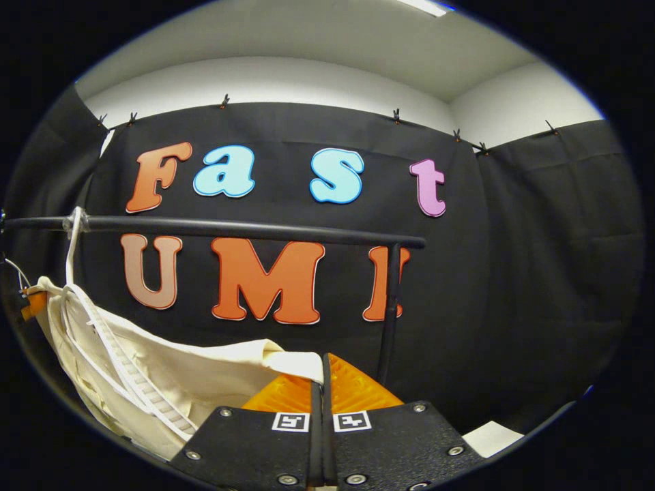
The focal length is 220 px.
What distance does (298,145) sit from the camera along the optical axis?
0.783 m

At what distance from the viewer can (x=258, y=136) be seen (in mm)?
763

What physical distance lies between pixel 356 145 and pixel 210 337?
1028 mm

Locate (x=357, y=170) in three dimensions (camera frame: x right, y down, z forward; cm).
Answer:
(11.9, -33.7, 80.6)

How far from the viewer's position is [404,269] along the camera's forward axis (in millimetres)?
795

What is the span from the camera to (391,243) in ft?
0.965

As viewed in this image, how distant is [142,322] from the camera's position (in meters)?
0.563

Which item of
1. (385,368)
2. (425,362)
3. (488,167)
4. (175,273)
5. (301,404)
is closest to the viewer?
(301,404)

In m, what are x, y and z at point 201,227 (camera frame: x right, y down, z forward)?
(-0.125, -0.021, 0.190)

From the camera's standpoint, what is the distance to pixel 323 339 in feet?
2.318

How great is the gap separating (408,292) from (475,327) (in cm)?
49.1

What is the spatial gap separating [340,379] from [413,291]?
2.544 ft

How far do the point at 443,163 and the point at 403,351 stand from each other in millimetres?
1008

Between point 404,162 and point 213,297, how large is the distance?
3.212 feet

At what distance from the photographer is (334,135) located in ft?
2.700

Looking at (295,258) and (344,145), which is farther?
(344,145)

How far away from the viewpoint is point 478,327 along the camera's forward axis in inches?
32.47

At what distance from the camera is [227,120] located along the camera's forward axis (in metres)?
0.751

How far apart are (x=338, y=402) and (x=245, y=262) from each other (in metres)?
0.650

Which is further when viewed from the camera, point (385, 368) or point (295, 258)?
point (295, 258)

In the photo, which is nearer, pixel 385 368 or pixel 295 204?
pixel 385 368

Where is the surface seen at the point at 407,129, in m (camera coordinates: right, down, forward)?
(0.414, -0.665, 0.906)

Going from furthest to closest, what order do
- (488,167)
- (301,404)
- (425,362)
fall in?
(488,167), (425,362), (301,404)
